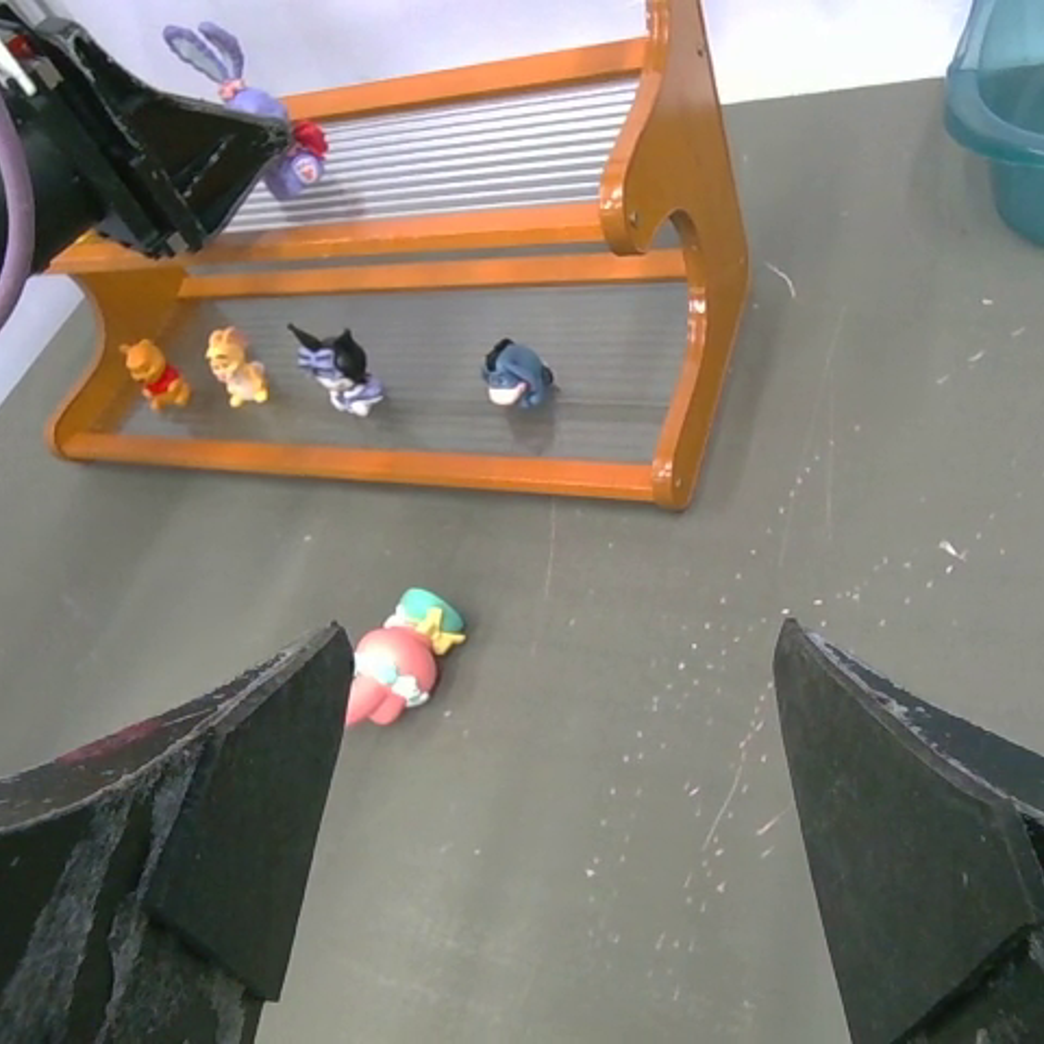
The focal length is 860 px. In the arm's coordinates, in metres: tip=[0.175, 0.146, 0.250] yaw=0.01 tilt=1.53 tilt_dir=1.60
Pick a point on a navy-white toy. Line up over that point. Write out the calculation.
Navy-white toy: pixel (514, 375)
Where the gripper would land: (761, 937)
Offset right in the picture ≈ -0.095 m
Offset up in the picture ≈ 0.291 m
Picture right, in the arm's axes = (cos(yaw), sin(yaw)) = (cos(0.01), sin(0.01)) = (1.000, 0.010)
Picture up, in the arm's axes = (-sin(yaw), cos(yaw)) = (-0.010, 1.000)
Move = offset right · picture right + offset up · picture up = -0.095 · (1.000, 0.010) + 0.291 · (-0.010, 1.000) = (-0.098, 0.290) m
Target = tip + move = (0.175, 0.146) + (-0.098, 0.290) = (0.077, 0.436) m
Length of the move = √((-0.098)² + 0.290²) = 0.306 m
Lined up before the move (within 0.02 m)? 0.306 ≥ 0.02, so no
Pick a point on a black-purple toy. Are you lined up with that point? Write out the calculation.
Black-purple toy: pixel (344, 366)
Where the gripper would land: (761, 937)
Offset right in the picture ≈ -0.205 m
Offset up in the picture ≈ 0.325 m
Picture right, in the arm's axes = (cos(yaw), sin(yaw)) = (cos(0.01), sin(0.01)) = (1.000, 0.010)
Picture up, in the arm's axes = (-sin(yaw), cos(yaw)) = (-0.010, 1.000)
Move = offset right · picture right + offset up · picture up = -0.205 · (1.000, 0.010) + 0.325 · (-0.010, 1.000) = (-0.208, 0.323) m
Target = tip + move = (0.175, 0.146) + (-0.208, 0.323) = (-0.033, 0.469) m
Length of the move = √((-0.208)² + 0.323²) = 0.384 m
Lined up (within 0.02 m)? 0.384 ≥ 0.02, so no
